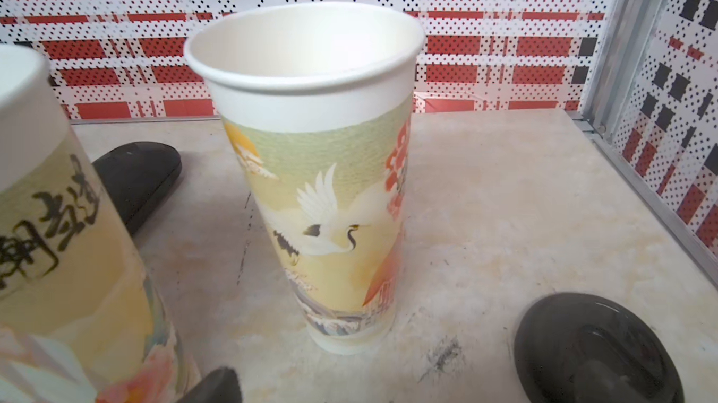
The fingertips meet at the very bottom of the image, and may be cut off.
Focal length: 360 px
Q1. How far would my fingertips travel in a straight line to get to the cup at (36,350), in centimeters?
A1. 11.9

